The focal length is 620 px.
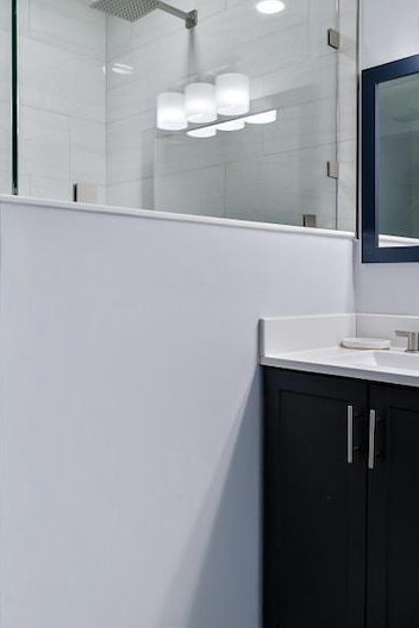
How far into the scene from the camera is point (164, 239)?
1386 millimetres

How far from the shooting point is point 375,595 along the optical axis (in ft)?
4.73

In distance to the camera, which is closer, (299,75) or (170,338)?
(170,338)

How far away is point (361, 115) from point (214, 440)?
47.3 inches

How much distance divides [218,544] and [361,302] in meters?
0.91

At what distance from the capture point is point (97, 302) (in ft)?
4.10

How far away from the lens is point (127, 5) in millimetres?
1471

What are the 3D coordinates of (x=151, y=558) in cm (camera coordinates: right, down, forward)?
(-13, 54, 141)

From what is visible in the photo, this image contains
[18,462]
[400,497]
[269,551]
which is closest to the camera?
[18,462]

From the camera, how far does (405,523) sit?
4.53 feet

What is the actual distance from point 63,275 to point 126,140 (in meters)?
0.47

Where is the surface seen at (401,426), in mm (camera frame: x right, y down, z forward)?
(427, 248, 1380)

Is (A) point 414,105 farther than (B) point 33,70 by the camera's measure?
Yes

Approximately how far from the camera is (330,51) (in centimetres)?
203

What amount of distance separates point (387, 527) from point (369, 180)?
3.67ft

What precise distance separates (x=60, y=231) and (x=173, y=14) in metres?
0.75

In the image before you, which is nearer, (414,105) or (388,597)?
(388,597)

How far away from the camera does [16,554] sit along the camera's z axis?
1151mm

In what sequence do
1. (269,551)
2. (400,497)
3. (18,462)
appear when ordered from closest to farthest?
(18,462)
(400,497)
(269,551)

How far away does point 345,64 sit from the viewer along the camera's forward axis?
6.74ft

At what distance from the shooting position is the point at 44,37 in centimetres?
129

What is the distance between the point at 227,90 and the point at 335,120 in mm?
519

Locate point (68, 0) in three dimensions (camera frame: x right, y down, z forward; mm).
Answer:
(-312, -695, 1338)
